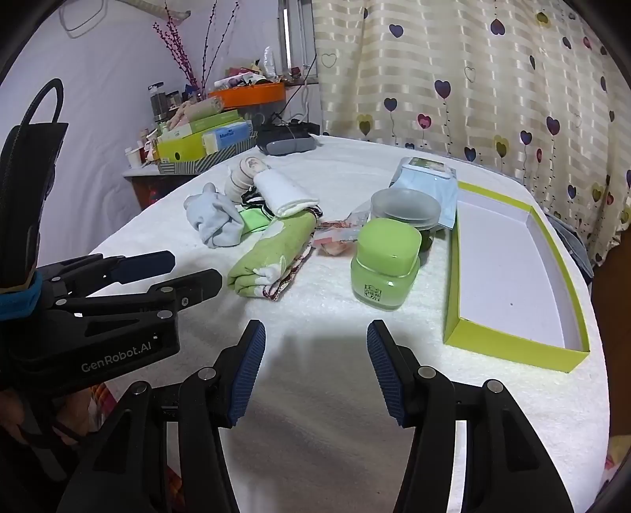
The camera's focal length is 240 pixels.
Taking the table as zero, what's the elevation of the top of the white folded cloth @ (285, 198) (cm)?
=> 5.7
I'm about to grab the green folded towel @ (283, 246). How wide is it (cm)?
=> 4.5
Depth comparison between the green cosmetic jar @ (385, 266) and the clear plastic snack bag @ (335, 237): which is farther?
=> clear plastic snack bag
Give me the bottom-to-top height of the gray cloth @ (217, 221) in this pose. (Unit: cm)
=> 5.5
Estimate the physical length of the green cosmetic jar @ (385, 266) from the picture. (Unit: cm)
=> 7.1
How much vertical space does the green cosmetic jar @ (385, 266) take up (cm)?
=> 5.8
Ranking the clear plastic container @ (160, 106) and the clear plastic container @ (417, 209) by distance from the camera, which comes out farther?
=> clear plastic container @ (160, 106)
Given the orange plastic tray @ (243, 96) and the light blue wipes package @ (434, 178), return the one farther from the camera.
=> orange plastic tray
